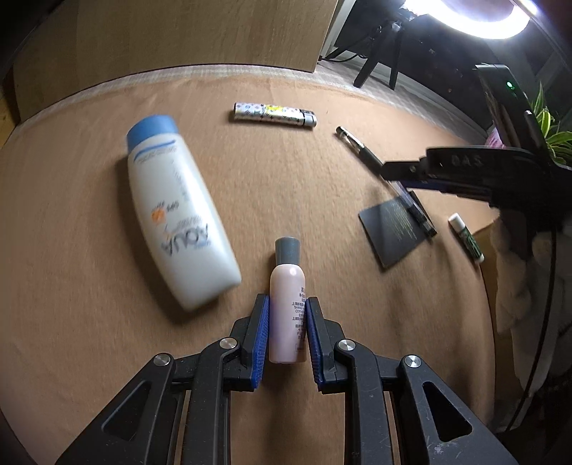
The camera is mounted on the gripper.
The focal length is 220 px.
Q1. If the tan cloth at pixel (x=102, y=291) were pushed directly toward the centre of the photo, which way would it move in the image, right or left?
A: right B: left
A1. A

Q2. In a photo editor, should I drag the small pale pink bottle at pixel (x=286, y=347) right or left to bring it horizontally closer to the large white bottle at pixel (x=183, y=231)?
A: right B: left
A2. B

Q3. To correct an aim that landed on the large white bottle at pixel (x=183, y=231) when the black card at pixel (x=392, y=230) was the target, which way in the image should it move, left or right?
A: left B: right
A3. B

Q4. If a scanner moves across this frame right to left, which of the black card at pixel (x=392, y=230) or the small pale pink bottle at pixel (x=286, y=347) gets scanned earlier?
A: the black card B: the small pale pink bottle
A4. A

